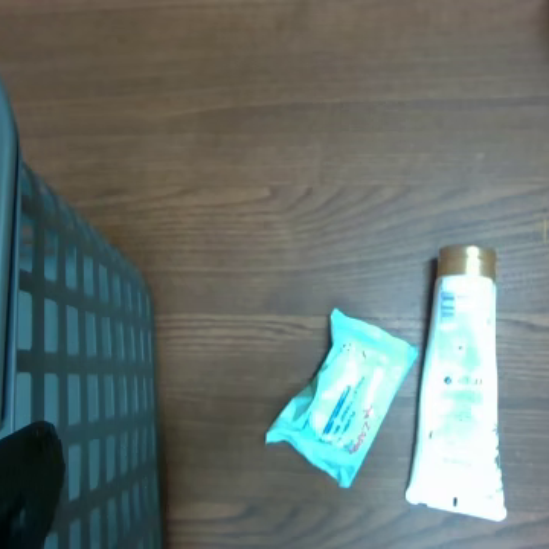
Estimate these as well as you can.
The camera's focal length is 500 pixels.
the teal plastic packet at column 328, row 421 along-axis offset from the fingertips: 23.5 cm.
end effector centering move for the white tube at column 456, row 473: Right 11.1 cm; down 23.5 cm.
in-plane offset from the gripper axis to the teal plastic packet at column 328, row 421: Right 1.1 cm; down 20.8 cm.
